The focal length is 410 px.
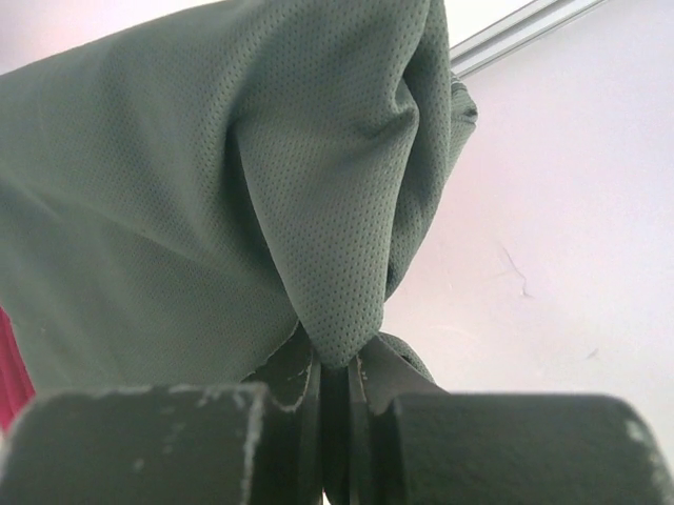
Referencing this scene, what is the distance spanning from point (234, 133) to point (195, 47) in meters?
0.02

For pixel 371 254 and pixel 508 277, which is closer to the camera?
pixel 371 254

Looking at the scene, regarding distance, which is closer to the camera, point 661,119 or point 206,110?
point 206,110

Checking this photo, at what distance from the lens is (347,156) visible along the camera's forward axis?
0.332ft

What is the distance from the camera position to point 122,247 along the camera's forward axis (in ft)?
0.49

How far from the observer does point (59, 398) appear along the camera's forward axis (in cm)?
3.3

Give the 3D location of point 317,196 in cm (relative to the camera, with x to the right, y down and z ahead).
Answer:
(-0.4, -1.5, 10.0)

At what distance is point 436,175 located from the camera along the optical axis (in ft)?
0.35

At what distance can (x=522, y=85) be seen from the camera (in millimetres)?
463

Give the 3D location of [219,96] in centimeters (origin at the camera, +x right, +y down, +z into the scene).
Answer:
(-3.0, -4.2, 10.6)

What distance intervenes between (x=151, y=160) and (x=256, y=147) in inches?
1.54

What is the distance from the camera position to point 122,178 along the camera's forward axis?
130mm

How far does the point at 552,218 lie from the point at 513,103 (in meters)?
0.14

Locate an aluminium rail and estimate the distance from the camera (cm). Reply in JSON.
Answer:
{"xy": [517, 32], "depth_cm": 44.5}

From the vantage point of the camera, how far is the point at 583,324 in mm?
475

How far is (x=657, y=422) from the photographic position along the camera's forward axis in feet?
1.51

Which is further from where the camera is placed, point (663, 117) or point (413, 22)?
point (663, 117)

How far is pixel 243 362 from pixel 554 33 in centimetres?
49.5
